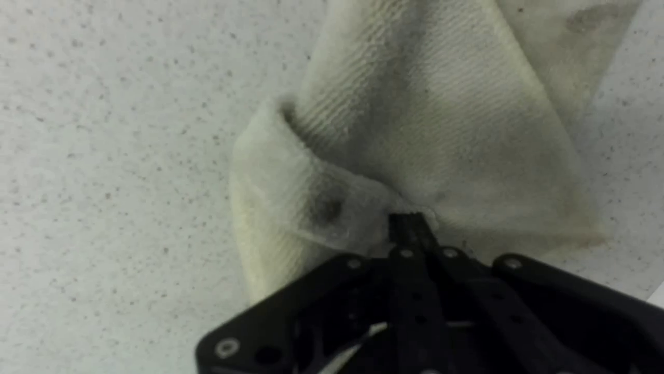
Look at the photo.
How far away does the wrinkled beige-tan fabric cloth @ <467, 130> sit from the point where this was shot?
Around 6.1 inches.
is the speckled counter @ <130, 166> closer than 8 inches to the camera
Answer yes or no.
Yes.
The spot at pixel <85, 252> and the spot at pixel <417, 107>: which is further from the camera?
The spot at pixel <85, 252>.
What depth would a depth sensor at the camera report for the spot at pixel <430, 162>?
Around 6.3 inches.
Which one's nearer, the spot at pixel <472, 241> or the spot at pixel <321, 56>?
The spot at pixel <321, 56>.
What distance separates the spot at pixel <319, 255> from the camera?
Around 5.8 inches.
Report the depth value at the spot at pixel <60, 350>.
Around 7.9 inches.
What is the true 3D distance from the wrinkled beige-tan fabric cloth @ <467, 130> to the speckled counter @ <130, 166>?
Around 5.4 inches.
